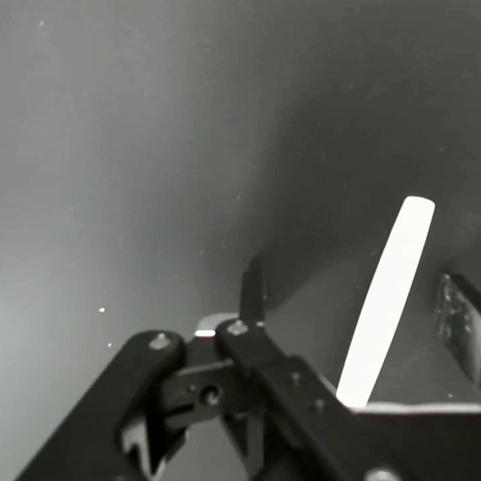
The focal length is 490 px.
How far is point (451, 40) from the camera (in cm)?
14.0
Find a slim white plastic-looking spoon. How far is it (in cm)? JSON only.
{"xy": [386, 298], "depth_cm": 17.3}
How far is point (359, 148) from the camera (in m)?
0.153
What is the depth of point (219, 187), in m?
0.158
